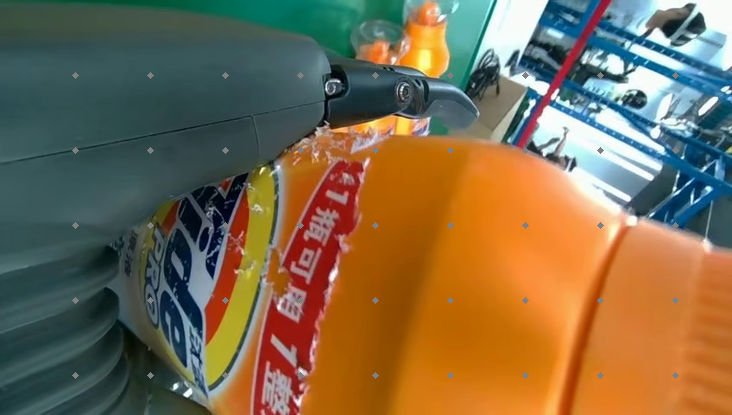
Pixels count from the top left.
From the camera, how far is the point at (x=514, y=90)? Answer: The point at (x=514, y=90) sits about 88.3 cm away.
